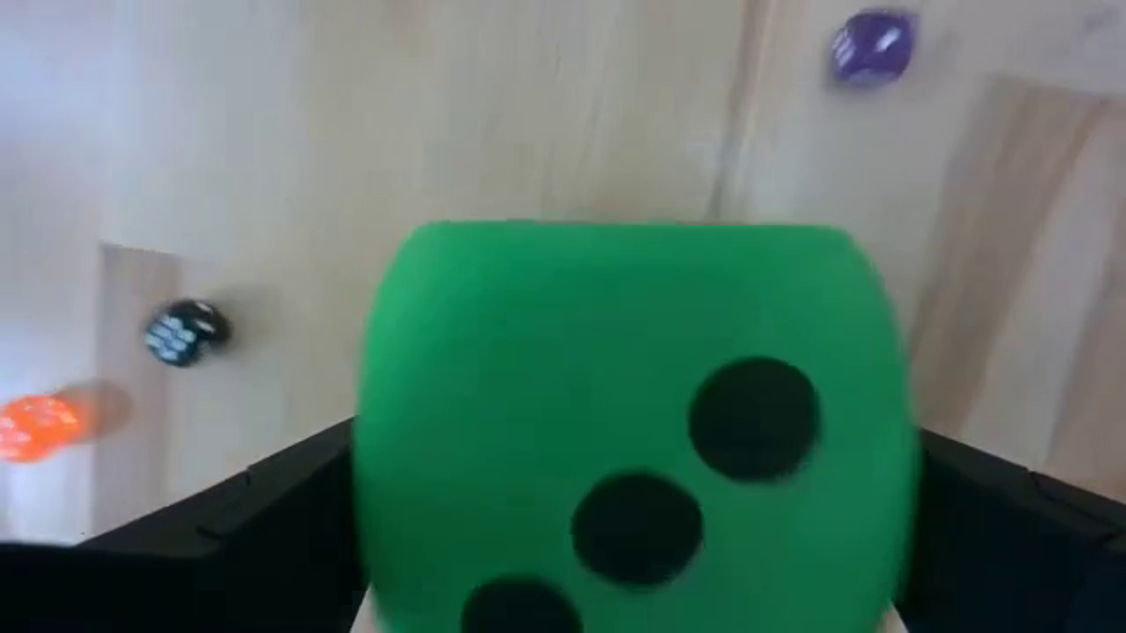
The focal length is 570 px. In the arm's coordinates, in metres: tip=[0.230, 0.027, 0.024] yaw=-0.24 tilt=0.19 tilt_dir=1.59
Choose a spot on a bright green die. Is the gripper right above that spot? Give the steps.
Bright green die: pixel (636, 433)
Going straight down, the gripper lands at: (620, 421)
Offset right in the image ≈ 0.000 m
Offset up in the image ≈ 0.011 m (as if seen from straight overhead; perspective puts the point's pixel below the landing spot)
Image right, in the arm's axes = (cos(yaw), sin(yaw)) = (cos(-0.24), sin(-0.24)) = (0.971, -0.238)
Image up, in the arm's axes = (-sin(yaw), cos(yaw)) = (0.238, 0.971)
Move = offset right · image right + offset up · image up = 0.000 · (0.971, -0.238) + 0.011 · (0.238, 0.971) = (0.003, 0.011) m
New position = tip + move = (0.230, 0.027) + (0.003, 0.011) = (0.233, 0.038) m
Length of the move = √(0.003² + 0.011²) = 0.011 m
Lined up (within 0.02 m)? 0.011 < 0.02, so yes
